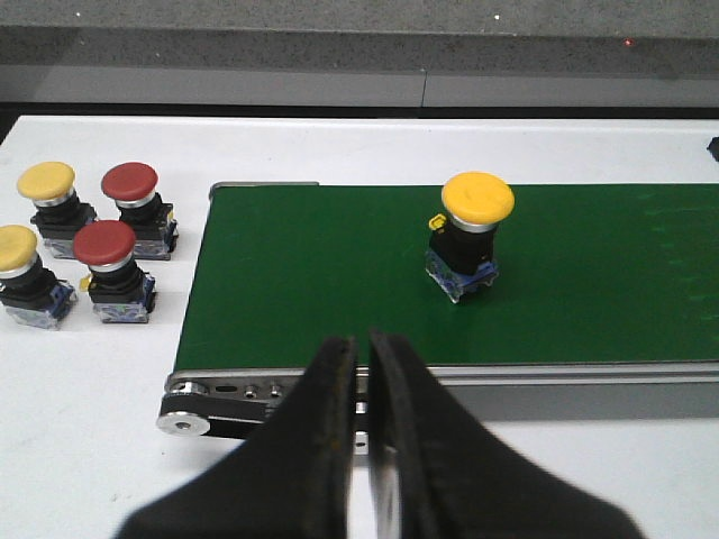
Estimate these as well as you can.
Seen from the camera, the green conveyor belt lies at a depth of 35.5 cm.
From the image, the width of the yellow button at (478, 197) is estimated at 3.9 cm.
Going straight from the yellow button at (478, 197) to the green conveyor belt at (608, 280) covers 11.7 cm.
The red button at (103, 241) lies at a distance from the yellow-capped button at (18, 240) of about 5.4 cm.
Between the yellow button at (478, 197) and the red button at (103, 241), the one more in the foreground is the yellow button.
